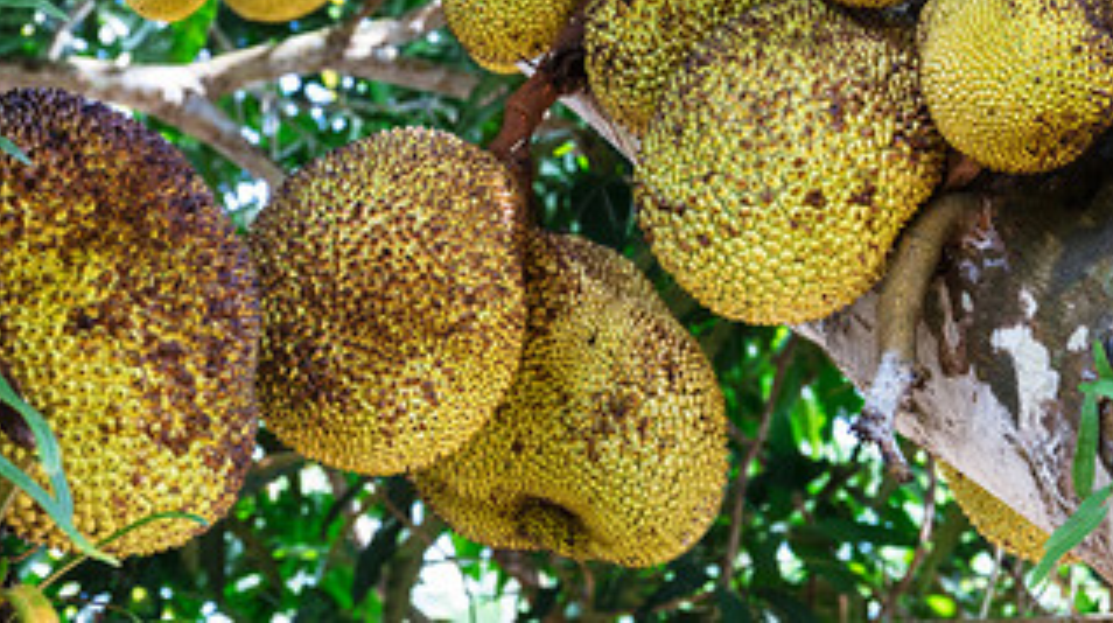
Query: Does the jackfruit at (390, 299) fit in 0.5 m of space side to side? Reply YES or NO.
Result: YES
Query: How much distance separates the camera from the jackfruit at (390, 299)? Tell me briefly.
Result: The camera sees the jackfruit at (390, 299) at a depth of 1.99 m.
